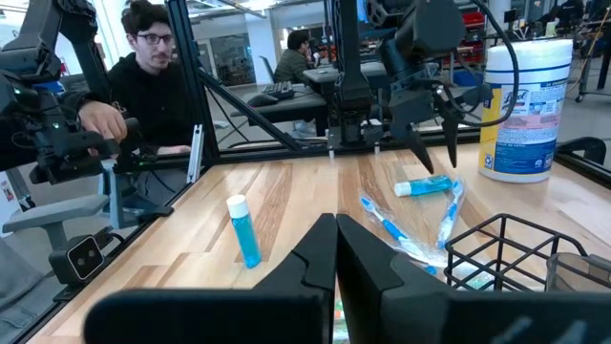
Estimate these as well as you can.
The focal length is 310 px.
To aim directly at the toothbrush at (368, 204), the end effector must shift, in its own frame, down.
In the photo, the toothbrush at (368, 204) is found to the right of the gripper.
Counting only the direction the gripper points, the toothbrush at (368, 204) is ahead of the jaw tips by 0.343m.
